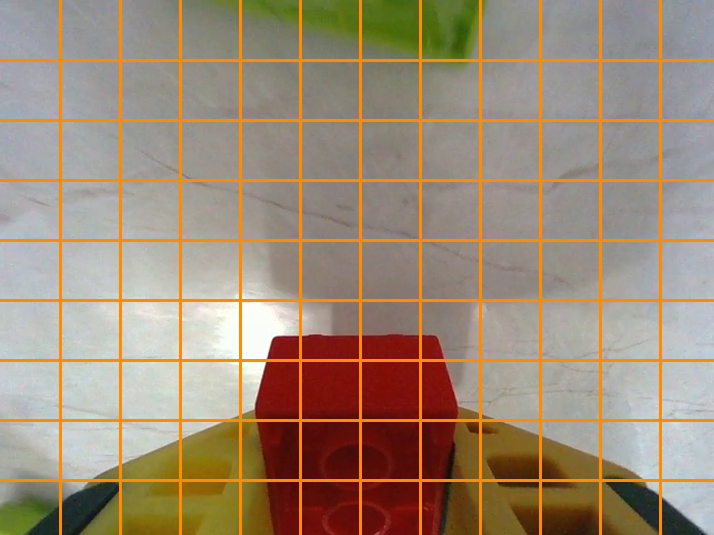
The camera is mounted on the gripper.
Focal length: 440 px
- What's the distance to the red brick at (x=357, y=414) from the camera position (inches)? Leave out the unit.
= 2.7
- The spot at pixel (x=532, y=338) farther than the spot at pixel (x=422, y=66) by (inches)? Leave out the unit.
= 1.1
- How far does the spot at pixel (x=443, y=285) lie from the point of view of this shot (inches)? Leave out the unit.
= 4.5
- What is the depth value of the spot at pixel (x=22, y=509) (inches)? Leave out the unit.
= 5.7
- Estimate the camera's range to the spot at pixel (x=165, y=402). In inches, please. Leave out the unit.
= 5.2
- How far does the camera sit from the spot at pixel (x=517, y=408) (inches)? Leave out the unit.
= 5.1
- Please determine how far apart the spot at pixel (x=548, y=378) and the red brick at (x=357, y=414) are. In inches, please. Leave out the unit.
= 3.1
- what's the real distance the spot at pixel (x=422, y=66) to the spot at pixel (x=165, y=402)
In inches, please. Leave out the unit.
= 4.6
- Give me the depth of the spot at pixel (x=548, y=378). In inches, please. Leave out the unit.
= 4.9
